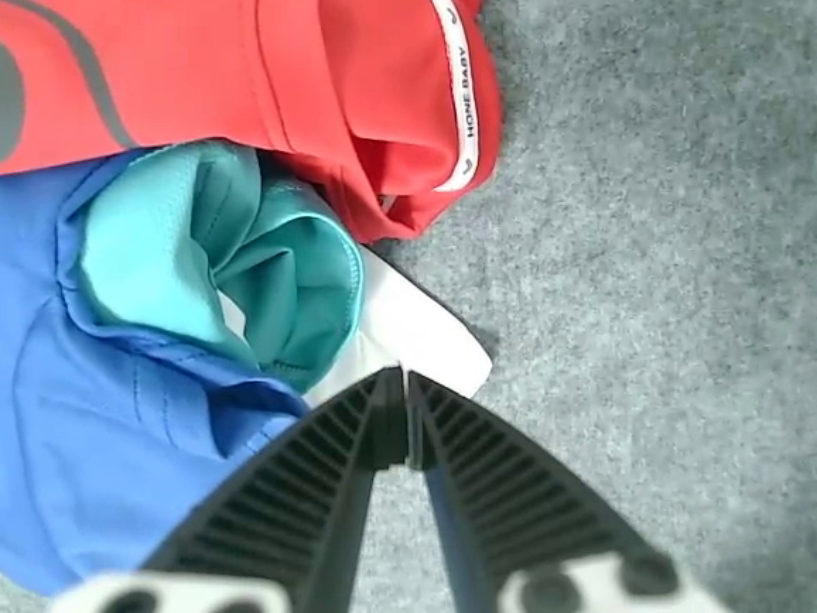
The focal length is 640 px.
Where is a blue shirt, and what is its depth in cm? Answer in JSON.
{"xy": [92, 417], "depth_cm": 16.7}
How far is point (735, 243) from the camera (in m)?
0.234
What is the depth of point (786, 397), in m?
0.241
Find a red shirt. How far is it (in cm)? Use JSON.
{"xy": [277, 62], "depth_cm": 15.7}
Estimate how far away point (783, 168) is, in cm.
22.8
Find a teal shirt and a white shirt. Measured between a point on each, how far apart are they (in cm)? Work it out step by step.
Teal shirt: at (221, 260), depth ~ 19.1 cm
White shirt: at (410, 338), depth ~ 25.5 cm
Gap in the image plane ~ 6.1 cm
Depth gap = 25.5 - 19.1 = 6.4 cm
Distance = sqrt(gap in the image plane**2 + depth gap**2) = sqrt(6.1**2 + 6.4**2) = 8.8 cm
